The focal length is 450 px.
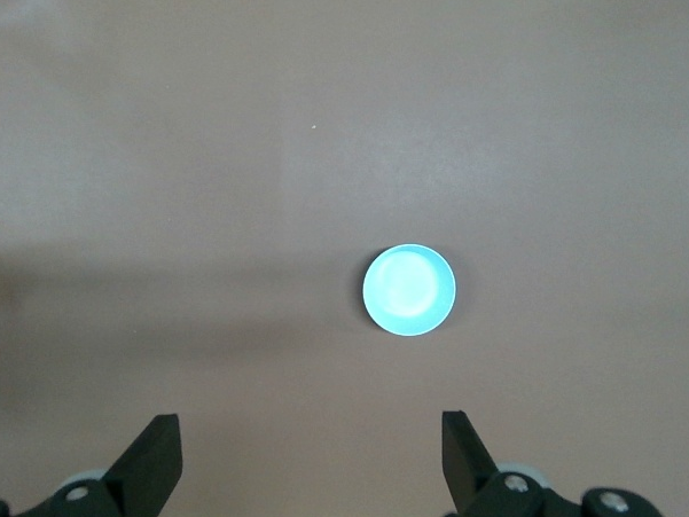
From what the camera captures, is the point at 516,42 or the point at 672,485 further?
the point at 672,485

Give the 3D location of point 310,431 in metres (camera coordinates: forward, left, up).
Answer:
(0.634, 0.049, -0.248)

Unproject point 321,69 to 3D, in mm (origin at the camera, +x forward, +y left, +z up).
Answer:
(582, 30, 249)

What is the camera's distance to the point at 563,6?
576 mm

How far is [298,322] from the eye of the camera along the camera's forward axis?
0.618 metres

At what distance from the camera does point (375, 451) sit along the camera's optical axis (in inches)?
25.11

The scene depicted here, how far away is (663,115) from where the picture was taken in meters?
0.590

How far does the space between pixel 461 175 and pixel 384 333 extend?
239mm

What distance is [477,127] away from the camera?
1.941 ft

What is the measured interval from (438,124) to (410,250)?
17.2 cm

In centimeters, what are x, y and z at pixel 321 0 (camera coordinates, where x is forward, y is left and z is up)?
(57.3, 3.0, 33.6)

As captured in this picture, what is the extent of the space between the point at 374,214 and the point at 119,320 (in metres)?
0.385

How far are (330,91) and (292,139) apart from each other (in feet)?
0.264

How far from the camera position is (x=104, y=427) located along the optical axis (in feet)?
2.076

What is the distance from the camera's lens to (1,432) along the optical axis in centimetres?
63.1

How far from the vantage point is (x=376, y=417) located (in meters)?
0.633

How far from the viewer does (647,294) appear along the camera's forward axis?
2.023ft

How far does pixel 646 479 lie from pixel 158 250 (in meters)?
0.774

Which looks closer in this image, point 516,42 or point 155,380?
point 516,42

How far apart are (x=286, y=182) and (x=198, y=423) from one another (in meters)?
0.365

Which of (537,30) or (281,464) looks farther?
(281,464)
